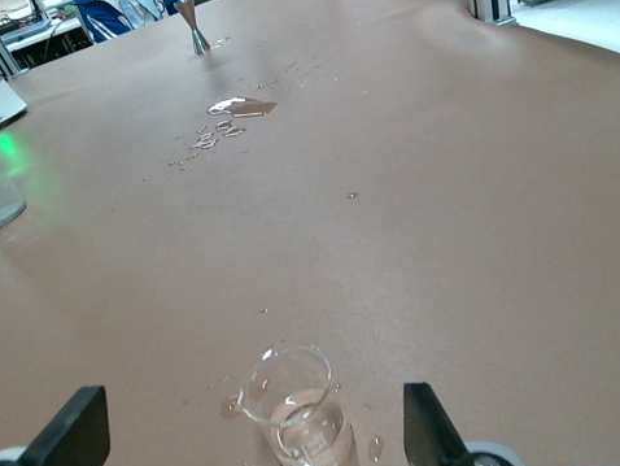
How far left/right must the TCP travel to sit in line with the cup seen at 304,435, in centimetres?
Right 1.8 centimeters
camera view, up or down, to get the fingers pointed at the cup seen at 304,435
Down
How much further along its pointing direction must the tool tip go to reach the level of the cup seen at 304,435, in centimetres?
8.3 centimeters
